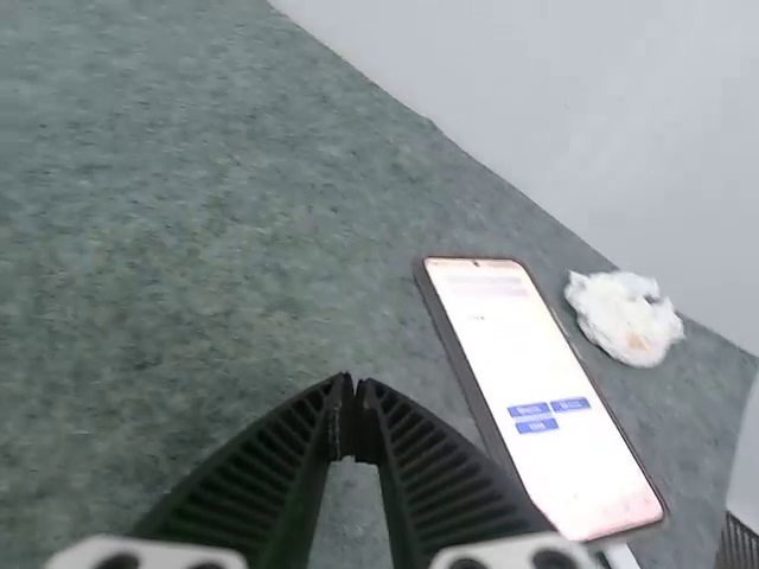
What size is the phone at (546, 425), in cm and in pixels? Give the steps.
Physical span ≈ 15.8 cm
Endpoints: (446, 256), (613, 539)
Span in pixels = √((613 − 446)² + (539 − 256)²) = 329 px
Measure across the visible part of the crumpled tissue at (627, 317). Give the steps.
Physical span ≈ 6.6 cm
Endpoints: (594, 272), (660, 362)
Span in pixels = √((660 − 594)² + (362 − 272)²) = 112 px
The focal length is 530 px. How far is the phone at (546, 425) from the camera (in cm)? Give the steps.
Distance from the camera = focal length × physical span ÷ span in pixels = 530 × 15.8 ÷ 329 = 25.5 cm
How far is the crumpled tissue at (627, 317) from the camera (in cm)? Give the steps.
Distance from the camera = focal length × physical span ÷ span in pixels = 530 × 6.6 ÷ 112 = 31.2 cm
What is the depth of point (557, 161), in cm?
43.3
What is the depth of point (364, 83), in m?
0.410
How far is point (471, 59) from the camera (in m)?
0.433
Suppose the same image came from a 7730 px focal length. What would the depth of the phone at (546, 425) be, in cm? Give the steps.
Distance from the camera = focal length × physical span ÷ span in pixels = 7730 × 15.8 ÷ 329 = 371.2 cm
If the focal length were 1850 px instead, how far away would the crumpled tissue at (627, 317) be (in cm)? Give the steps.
Distance from the camera = focal length × physical span ÷ span in pixels = 1850 × 6.6 ÷ 112 = 109.0 cm
